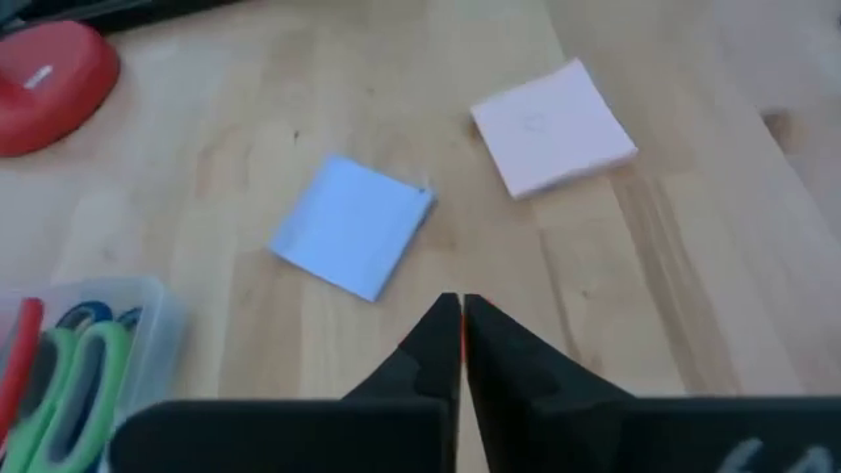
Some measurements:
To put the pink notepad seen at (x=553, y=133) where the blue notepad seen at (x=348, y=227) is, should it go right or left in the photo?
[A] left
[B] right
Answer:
A
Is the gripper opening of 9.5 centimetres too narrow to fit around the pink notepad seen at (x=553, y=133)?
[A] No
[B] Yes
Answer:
A
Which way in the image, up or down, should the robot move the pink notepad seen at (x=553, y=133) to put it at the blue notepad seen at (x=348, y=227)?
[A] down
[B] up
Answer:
A
